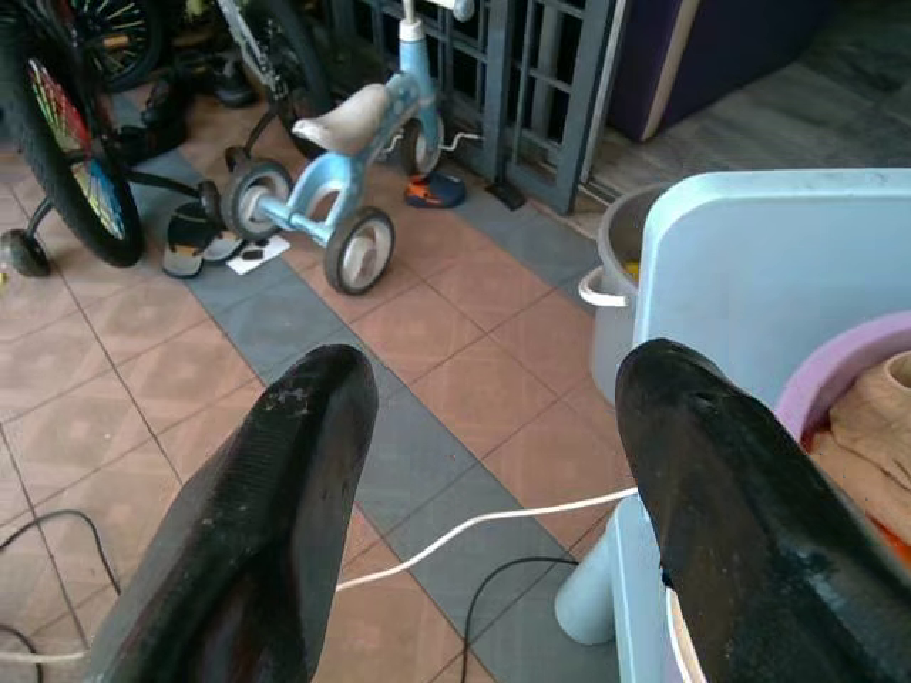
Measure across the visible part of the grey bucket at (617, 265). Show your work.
Actual span ≈ 32.5 cm
Edges: (591, 372), (636, 191)
Span in pixels = √((636 - 591)² + (372 - 191)²) = 187 px
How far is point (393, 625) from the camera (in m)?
0.81
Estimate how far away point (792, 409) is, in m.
0.29
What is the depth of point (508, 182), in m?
1.41
